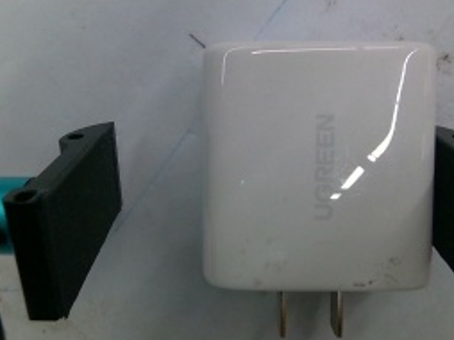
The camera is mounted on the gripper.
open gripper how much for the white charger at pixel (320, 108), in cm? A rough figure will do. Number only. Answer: 4
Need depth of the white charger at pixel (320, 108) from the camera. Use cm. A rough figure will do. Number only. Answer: 8
